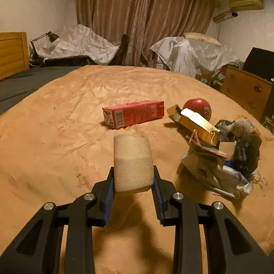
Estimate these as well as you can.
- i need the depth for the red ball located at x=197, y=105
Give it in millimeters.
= 291
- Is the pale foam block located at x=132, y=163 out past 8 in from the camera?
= No
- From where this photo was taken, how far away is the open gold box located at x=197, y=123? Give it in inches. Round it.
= 10
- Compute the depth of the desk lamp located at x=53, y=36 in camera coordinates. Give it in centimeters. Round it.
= 108
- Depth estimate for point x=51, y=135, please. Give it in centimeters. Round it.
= 23
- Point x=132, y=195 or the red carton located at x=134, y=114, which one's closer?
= point x=132, y=195
